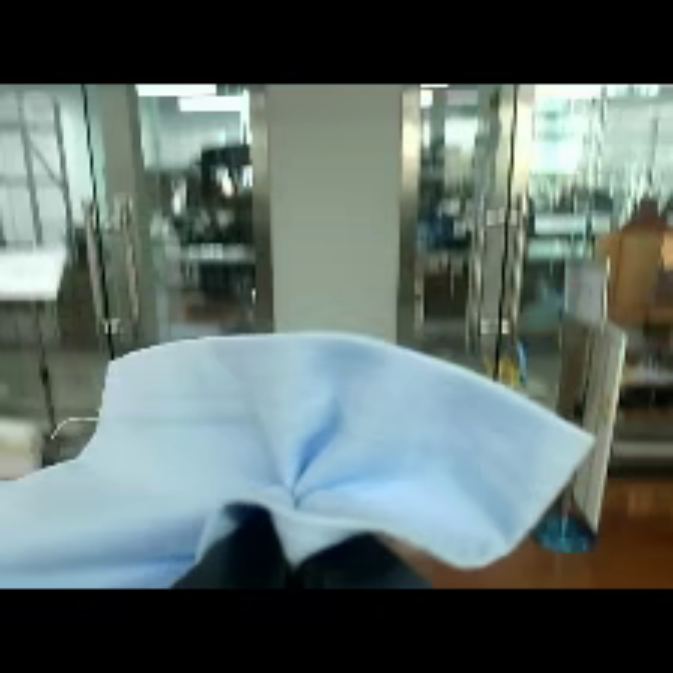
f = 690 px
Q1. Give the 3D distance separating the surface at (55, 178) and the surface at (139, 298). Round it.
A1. 0.5 meters

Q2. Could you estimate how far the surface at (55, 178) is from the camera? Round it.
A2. 2.6 meters

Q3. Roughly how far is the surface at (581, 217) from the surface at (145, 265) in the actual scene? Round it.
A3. 1.6 meters

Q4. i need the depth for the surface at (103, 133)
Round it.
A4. 2.6 meters

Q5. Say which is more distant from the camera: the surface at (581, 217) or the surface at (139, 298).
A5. the surface at (139, 298)

